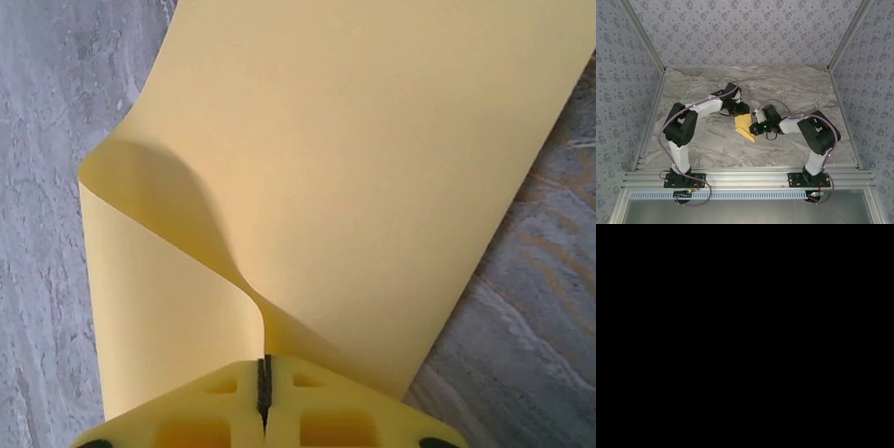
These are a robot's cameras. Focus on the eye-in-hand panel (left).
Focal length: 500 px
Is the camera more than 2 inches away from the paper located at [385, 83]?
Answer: Yes
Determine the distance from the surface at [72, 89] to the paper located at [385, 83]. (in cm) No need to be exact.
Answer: 11 centimetres
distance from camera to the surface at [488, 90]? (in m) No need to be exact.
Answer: 0.08 metres
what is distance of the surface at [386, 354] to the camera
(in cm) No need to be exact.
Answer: 9 centimetres
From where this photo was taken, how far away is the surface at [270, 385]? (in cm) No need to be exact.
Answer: 8 centimetres
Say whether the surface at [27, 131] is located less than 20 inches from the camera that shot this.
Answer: Yes
